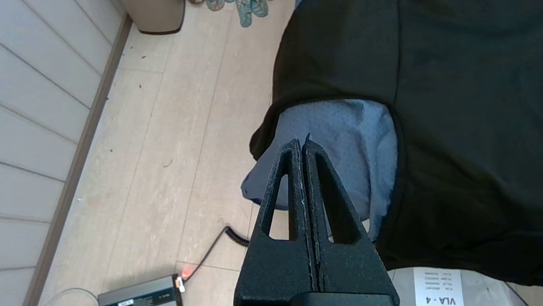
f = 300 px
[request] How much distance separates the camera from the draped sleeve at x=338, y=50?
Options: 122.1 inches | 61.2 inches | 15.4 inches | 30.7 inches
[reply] 15.4 inches
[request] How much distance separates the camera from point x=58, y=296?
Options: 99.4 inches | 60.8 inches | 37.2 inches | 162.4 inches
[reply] 37.2 inches
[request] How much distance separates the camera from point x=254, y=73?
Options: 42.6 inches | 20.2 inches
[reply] 42.6 inches
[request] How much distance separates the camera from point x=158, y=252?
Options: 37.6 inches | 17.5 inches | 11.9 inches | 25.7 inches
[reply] 37.6 inches
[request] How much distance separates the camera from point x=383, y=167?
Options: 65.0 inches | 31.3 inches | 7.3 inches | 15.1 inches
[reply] 15.1 inches
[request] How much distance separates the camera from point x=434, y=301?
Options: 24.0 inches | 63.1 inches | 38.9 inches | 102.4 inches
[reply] 24.0 inches
